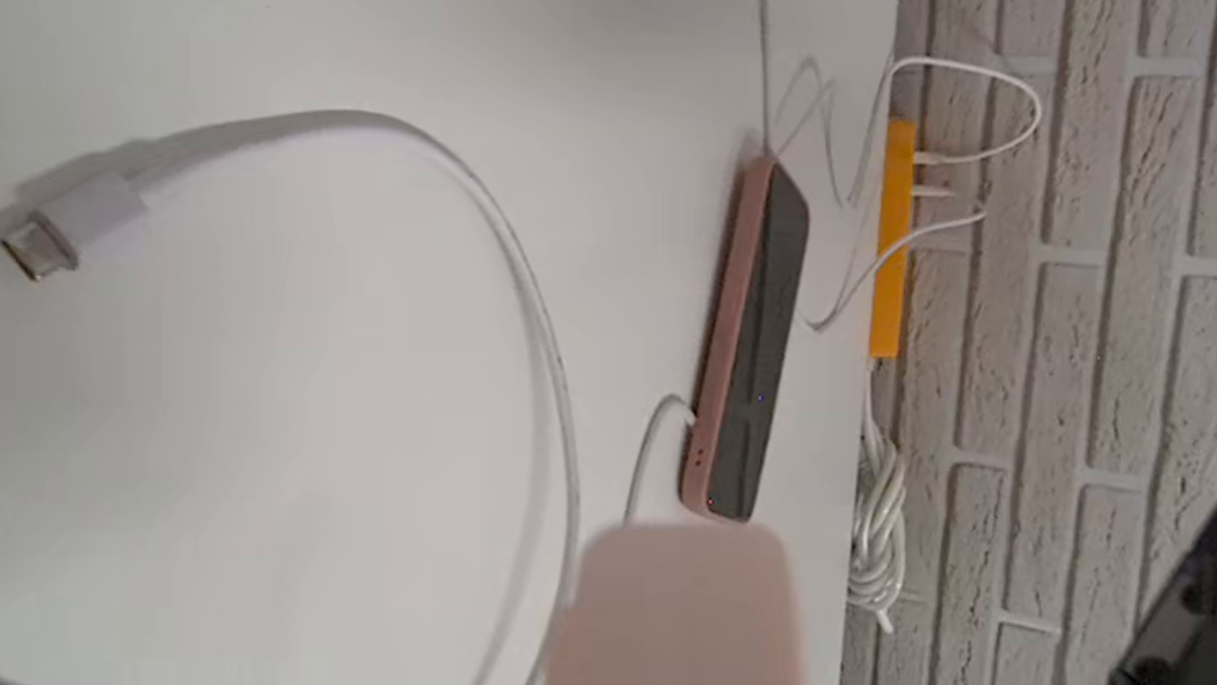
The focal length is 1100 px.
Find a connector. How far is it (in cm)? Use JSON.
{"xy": [92, 207], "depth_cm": 19.5}
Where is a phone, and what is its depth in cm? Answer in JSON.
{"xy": [765, 222], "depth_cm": 47.6}
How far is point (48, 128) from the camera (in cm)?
18.6
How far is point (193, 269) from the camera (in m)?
0.217
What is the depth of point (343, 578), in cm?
27.0
